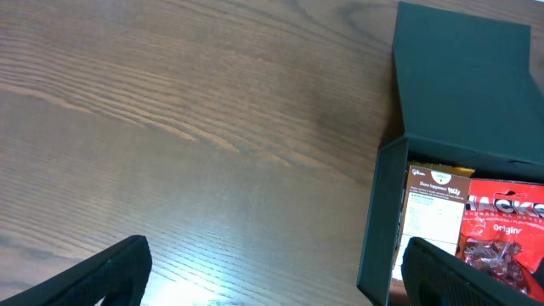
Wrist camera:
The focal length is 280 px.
The arm's lateral step to align the jaws with the box located at 471,96 is 25.3cm right.
The box located at 471,96 lies ahead of the gripper tips, along the gripper axis, by 27.8cm.
